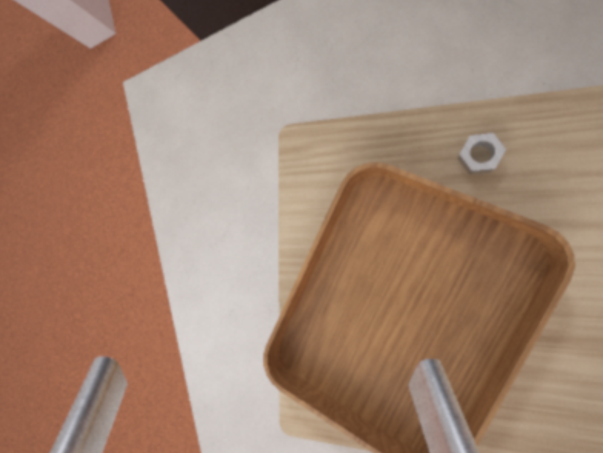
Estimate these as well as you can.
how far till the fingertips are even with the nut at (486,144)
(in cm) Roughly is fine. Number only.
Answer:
17
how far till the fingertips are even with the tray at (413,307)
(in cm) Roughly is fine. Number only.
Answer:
11
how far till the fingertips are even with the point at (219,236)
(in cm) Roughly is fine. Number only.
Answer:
20
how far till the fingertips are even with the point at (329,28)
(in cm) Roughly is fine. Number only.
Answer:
28
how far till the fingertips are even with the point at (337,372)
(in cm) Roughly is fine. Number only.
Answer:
9
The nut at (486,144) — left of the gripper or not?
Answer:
no
